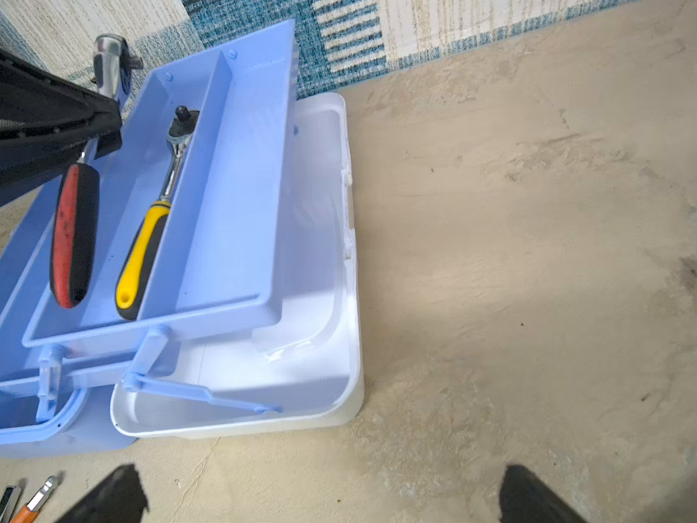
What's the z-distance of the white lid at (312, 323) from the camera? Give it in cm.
26.8 cm
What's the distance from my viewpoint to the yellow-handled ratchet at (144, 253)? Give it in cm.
18.0 cm
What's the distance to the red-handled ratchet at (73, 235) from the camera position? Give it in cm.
16.6 cm
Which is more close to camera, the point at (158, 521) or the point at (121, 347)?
the point at (121, 347)
